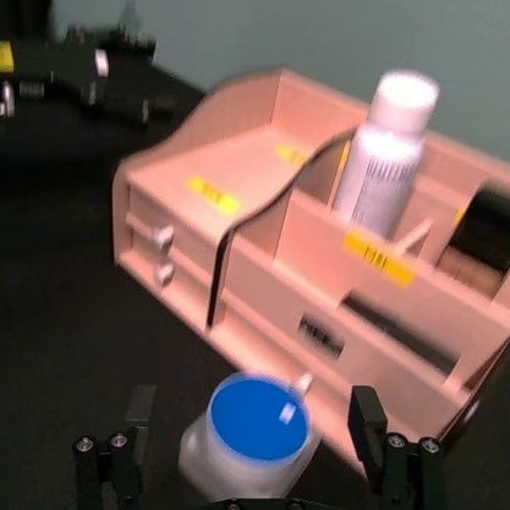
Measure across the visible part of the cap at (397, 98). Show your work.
Real size ≈ 3.4 cm
Opposite edges: (375, 91), (432, 110)
Apparent size = √((432 − 375)² + (110 − 91)²) = 60 px
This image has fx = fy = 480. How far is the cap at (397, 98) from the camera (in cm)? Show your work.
Distance = focal length × real size ÷ apparent size = 480 × 3.4 ÷ 60 = 27.2 cm
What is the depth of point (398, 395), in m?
0.26
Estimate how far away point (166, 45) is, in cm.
78.3
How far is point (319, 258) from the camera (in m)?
0.33
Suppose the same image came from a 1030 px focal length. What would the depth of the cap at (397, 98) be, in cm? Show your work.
Distance = focal length × real size ÷ apparent size = 1030 × 3.4 ÷ 60 = 58.4 cm
